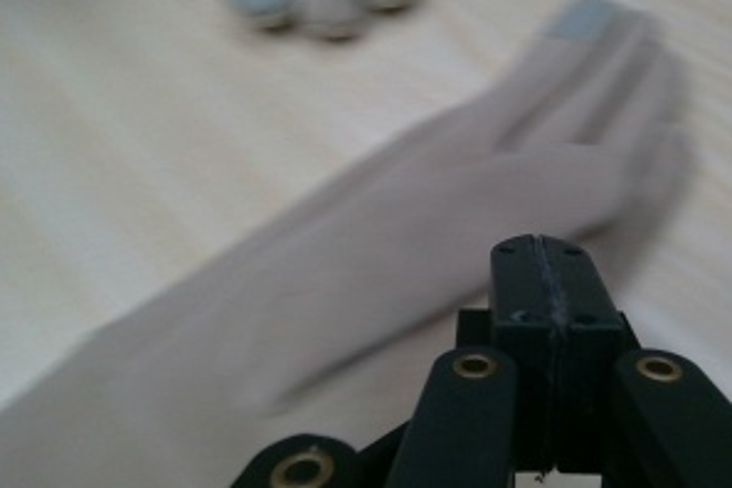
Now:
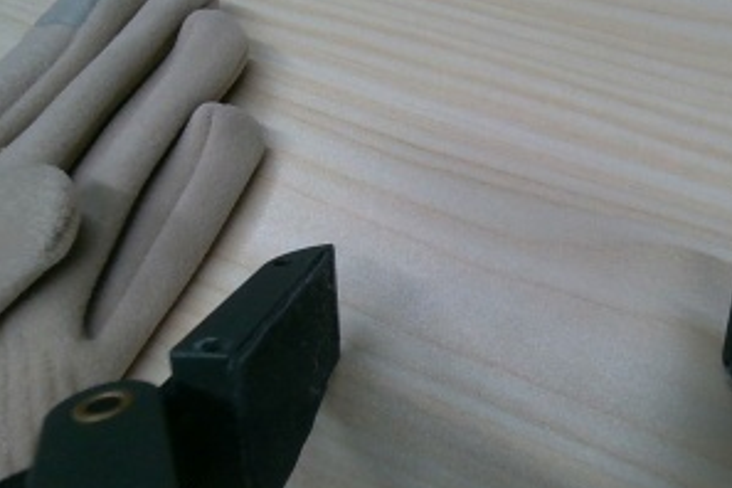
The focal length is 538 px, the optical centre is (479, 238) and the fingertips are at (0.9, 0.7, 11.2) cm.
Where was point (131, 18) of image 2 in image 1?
[617, 44]
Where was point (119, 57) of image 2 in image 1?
[618, 75]
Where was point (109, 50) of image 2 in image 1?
[609, 68]
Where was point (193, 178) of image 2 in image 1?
[665, 174]
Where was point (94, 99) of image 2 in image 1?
[598, 102]
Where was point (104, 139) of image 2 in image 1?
[608, 133]
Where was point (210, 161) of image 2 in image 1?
[674, 166]
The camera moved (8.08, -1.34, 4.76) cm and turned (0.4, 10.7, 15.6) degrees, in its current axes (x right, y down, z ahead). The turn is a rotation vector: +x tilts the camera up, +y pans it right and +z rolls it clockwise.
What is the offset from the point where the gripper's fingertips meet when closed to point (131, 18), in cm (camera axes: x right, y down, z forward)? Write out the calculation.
Same point in image 1: (617, 44)
Lens distortion: small
Without the rotation = (617, 44) rotated by (-0.4, -10.7, -15.6) degrees = (460, 36)
Disparity in x = 460 - 131 = 329 px
Pixels from centre = 460 - 479 = -19 px
Depth = (focal length * move right - pixels from centre * move ahead) / disparity = (538 * 8.08 - (-19) * 4.76) / 329 = (4347.04 - (-90.44)) / 329 = 4437.48 / 329 = 13.5 cm
Right of the camera = (x - centre x) * depth / focal length = (131 - 479) * 13.5 / 538 = -8.7 cm
Down from the camera = (y - centre y) * depth / focal length = (18 - 238) * 13.5 / 538 = -5.5 cm
From the fingertips = (right, down, depth) - fingertips = (-8.7, -5.5, 13.5) - (0.9, 0.7, 11.2) = (-9.6, -6.2, 2.3) cm
If I closed now, would that point be between the fingertips? no
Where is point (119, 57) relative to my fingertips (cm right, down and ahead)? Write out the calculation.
Same point in image 1: (618, 75)
Lens distortion: small
Without the rotation = (618, 75) rotated by (-0.4, -10.7, -15.6) degrees = (469, 65)
Disparity in x = 469 - 119 = 350 px
Pixels from centre = 469 - 479 = -10 px
Depth = (focal length * move right - pixels from centre * move ahead) / disparity = (538 * 8.08 - (-10) * 4.76) / 350 = (4347.04 - (-47.6)) / 350 = 4394.64 / 350 = 12.6 cm
Right of the camera = (x - centre x) * depth / focal length = (119 - 479) * 12.6 / 538 = -8.4 cm
Down from the camera = (y - centre y) * depth / focal length = (57 - 238) * 12.6 / 538 = -4.2 cm
From the fingertips = (right, down, depth) - fingertips = (-8.4, -4.2, 12.6) - (0.9, 0.7, 11.2) = (-9.3, -4.9, 1.4) cm
If I closed now, would that point be between the fingertips? no
